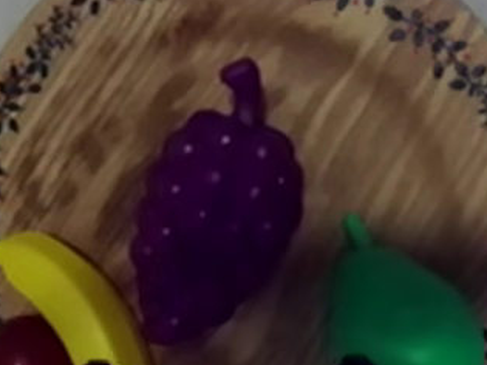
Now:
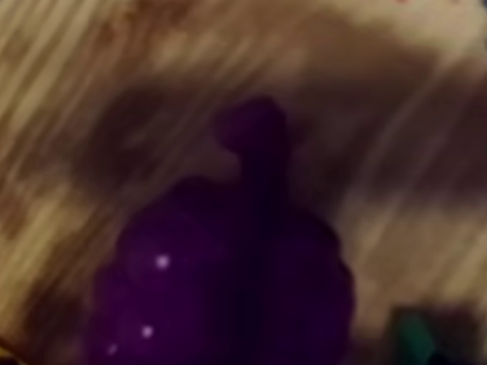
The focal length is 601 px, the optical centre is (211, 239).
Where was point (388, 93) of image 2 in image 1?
[330, 72]
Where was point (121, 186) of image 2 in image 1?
[167, 135]
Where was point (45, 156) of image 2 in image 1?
[120, 117]
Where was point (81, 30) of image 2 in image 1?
[148, 38]
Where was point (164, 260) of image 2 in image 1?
[189, 148]
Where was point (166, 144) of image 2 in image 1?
[196, 108]
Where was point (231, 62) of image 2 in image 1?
[236, 57]
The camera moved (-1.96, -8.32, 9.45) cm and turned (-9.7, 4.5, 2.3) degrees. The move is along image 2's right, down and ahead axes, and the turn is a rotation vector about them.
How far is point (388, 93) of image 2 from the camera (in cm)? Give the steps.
In image 1: (330, 72)
Lens distortion: too large to triangulate
Depth: about 16.2 cm
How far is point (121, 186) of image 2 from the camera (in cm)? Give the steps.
In image 1: (167, 135)
Lens distortion: small
Corrected for the turn = (167, 135) rotated by (9.7, -4.5, -2.3) degrees = (109, 27)
Parallax in y = 27 - 186 = -159 px
Pixels from centre = 27 - 239 = -212 px
Depth = (focal length * move down - pixels from centre * move ahead) / parallax = (601 * (-8.32) - (-212) * 9.45) / (-159) = (-5000.32 - (-2003.4)) / (-159) = -2996.92 / (-159) = 18.8 cm
